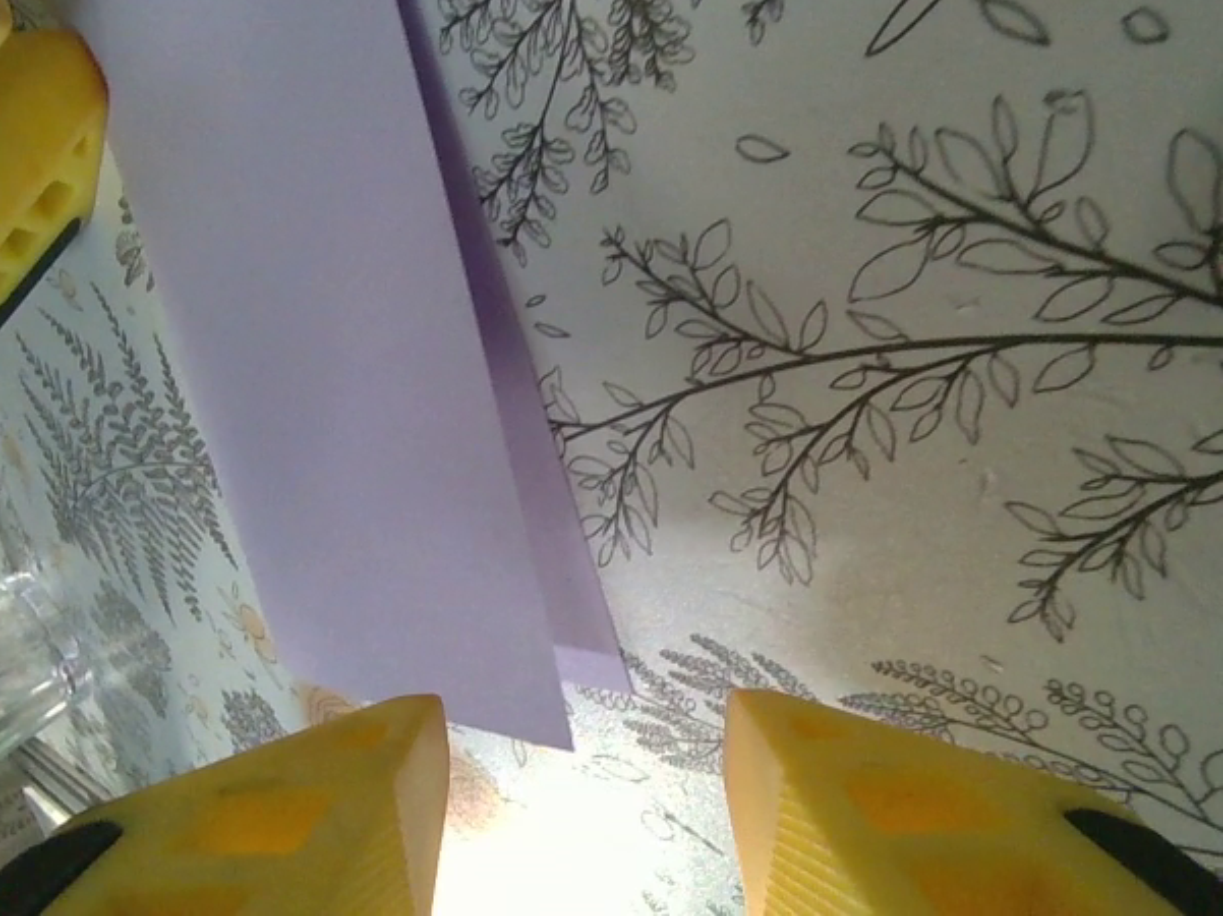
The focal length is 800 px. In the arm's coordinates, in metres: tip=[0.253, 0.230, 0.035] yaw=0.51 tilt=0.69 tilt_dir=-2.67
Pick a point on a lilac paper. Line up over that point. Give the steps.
Lilac paper: pixel (271, 137)
Where the gripper would land: (696, 627)
Gap right in the picture: about -0.081 m
Gap up in the picture: about 0.062 m
Picture right, in the arm's axes = (cos(yaw), sin(yaw)) = (cos(0.51), sin(0.51)) = (0.873, 0.488)
Picture up, in the arm's axes = (-sin(yaw), cos(yaw)) = (-0.488, 0.873)
Move = gap right * picture right + gap up * picture up = -0.081 * (0.873, 0.488) + 0.062 * (-0.488, 0.873) = (-0.101, 0.015) m
Target = tip + move = (0.253, 0.230) + (-0.101, 0.015) = (0.152, 0.245) m
Distance to move = sqrt((-0.101)^2 + 0.015^2) = 0.102 m
Lined up before the move (within 0.02 m)? 0.102 >= 0.02, so no
